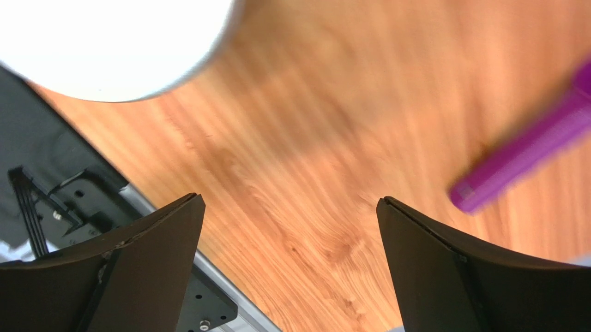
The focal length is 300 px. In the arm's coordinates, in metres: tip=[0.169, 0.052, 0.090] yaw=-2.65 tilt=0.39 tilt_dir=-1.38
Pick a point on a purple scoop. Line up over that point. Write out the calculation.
Purple scoop: at (565, 123)
Where the gripper would land: (278, 136)
Error right in the picture ≈ 0.195 m
Error up in the picture ≈ 0.012 m
Picture right, in the arm's axes = (cos(yaw), sin(yaw)) = (cos(-2.65), sin(-2.65)) = (-0.882, -0.472)
Picture up, in the arm's axes = (-sin(yaw), cos(yaw)) = (0.472, -0.882)
Move = error right · picture right + error up · picture up = 0.195 · (-0.882, -0.472) + 0.012 · (0.472, -0.882) = (-0.166, -0.103) m
Target = tip + move = (0.169, 0.052) + (-0.166, -0.103) = (0.003, -0.051) m
Length of the move = √((-0.166)² + (-0.103)²) = 0.195 m
Lined up before the move (within 0.02 m)? 0.195 ≥ 0.02, so no
